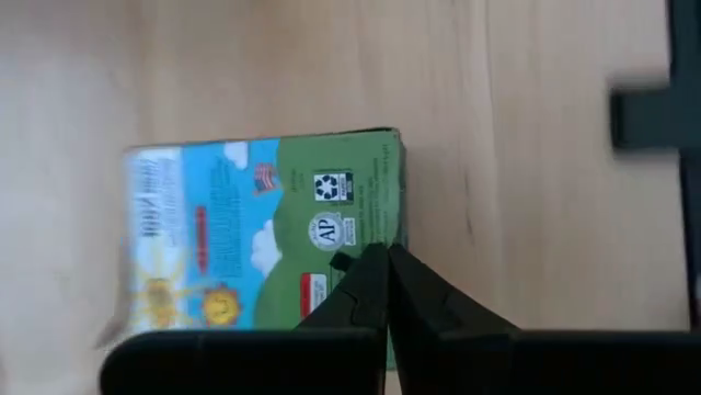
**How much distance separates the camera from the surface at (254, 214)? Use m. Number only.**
0.116

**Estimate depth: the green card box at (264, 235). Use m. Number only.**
0.115

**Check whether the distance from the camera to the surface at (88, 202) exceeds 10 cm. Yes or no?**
yes

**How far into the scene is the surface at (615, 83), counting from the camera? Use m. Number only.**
0.128

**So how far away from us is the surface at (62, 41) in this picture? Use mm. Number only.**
170

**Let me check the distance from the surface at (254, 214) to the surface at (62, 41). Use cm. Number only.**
14.6

